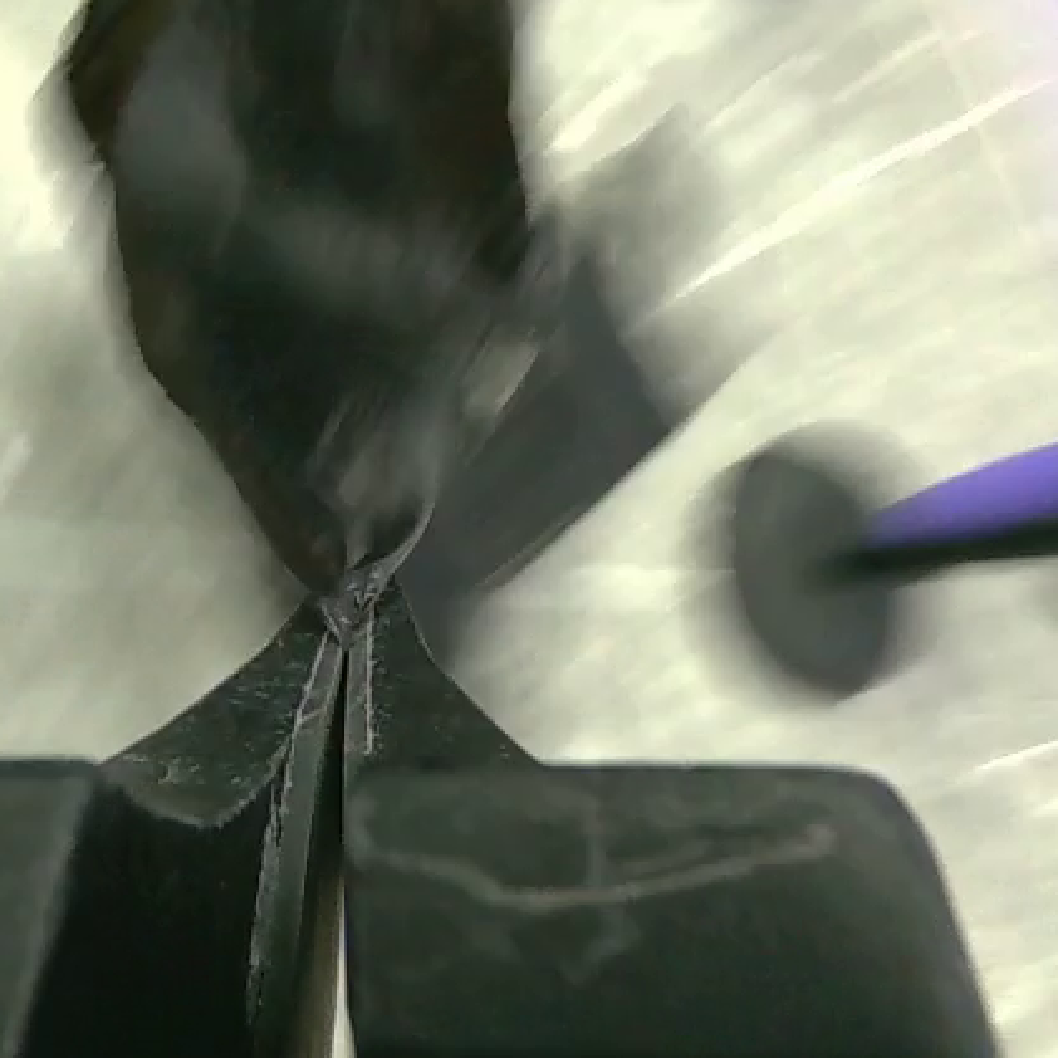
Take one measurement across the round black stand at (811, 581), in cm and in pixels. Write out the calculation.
Real size ≈ 11.3 cm
Endpoints: (767, 451), (850, 693)
Size in pixels = √((850 − 767)² + (693 − 451)²) = 256 px
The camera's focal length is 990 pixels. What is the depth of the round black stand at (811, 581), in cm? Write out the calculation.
Distance = focal length × real size ÷ size in pixels = 990 × 11.3 ÷ 256 = 43.7 cm
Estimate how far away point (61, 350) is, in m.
0.34
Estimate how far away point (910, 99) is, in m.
0.54
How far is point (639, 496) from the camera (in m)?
0.42
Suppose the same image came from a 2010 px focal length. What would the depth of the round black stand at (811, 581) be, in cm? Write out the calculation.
Distance = focal length × real size ÷ size in pixels = 2010 × 11.3 ÷ 256 = 88.7 cm
